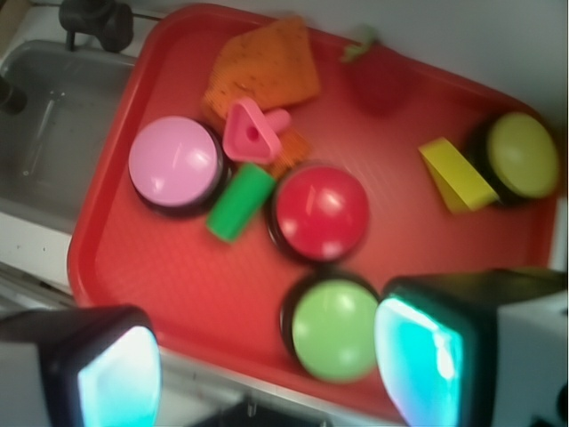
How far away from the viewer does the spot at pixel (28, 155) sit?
319 millimeters
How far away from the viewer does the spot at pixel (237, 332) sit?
240 millimeters
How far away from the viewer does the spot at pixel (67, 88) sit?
326 millimeters
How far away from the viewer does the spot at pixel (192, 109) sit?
262 millimeters
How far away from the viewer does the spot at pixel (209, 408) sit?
236 millimeters
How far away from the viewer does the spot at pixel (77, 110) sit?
333 millimeters
